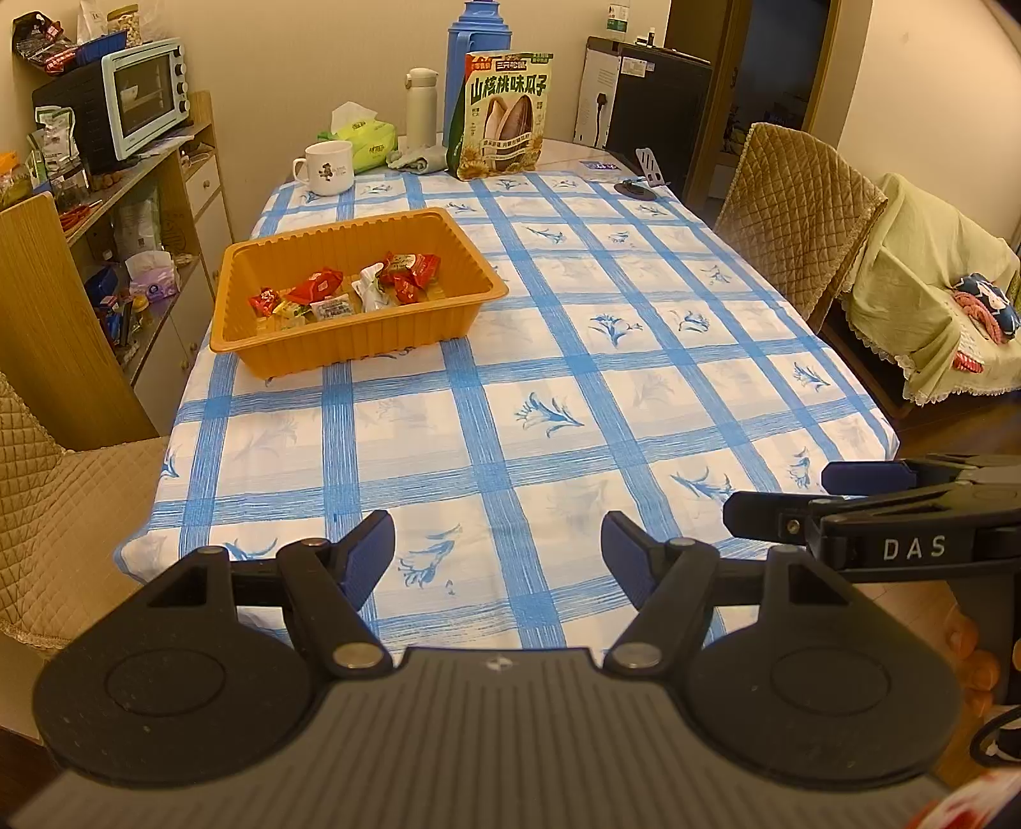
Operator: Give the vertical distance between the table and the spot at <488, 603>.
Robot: 0.0 centimeters
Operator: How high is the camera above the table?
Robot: 30.7 centimeters
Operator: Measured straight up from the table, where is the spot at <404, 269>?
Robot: 2.8 centimeters
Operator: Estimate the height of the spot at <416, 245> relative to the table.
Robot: 2.6 centimeters
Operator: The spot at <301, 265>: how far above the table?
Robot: 2.6 centimeters
